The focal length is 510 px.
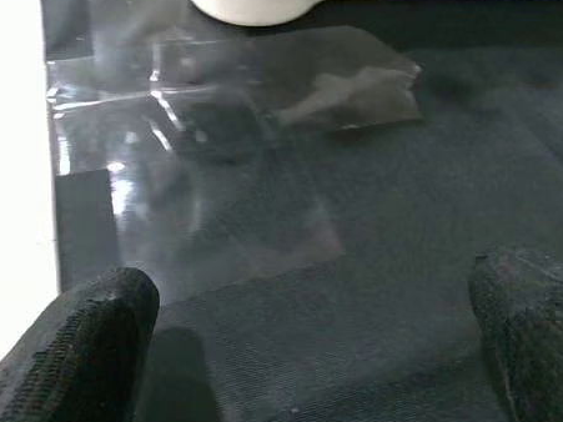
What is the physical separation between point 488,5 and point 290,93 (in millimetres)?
104

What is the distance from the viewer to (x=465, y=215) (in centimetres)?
14.3

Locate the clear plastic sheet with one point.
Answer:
[200,172]

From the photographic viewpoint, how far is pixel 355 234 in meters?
0.135

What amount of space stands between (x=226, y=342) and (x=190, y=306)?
0.041ft

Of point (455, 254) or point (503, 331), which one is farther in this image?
point (455, 254)

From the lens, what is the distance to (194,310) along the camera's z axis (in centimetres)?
11.6

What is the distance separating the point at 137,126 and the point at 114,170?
0.019 m

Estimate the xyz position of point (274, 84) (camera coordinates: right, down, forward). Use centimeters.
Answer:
(-0.3, -4.3, 17.4)

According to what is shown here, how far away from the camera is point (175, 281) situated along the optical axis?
0.121 m

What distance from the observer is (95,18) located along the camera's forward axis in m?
0.193

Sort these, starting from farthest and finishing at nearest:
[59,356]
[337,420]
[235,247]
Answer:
[235,247] → [337,420] → [59,356]

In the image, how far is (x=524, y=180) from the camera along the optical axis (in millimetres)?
154

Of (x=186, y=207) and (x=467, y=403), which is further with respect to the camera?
(x=186, y=207)

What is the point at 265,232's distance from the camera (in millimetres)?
133

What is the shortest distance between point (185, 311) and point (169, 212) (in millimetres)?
30

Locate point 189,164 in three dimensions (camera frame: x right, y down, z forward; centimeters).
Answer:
(-2.7, -1.3, 14.7)

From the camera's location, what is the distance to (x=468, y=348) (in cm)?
11.3
